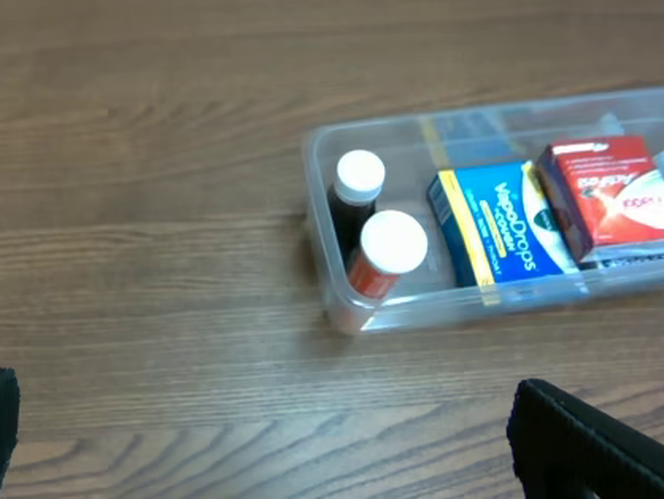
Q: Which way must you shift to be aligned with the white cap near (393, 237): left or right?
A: right
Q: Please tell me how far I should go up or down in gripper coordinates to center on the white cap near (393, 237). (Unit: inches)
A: down by 2.2 in
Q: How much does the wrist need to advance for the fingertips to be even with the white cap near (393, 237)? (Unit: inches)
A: 6.5 in
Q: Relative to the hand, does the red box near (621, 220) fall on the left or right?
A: right
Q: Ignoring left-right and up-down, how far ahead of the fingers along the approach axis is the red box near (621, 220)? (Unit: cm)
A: 24.8 cm
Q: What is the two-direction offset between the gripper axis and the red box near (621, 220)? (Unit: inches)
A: right by 9.8 in; down by 3.5 in
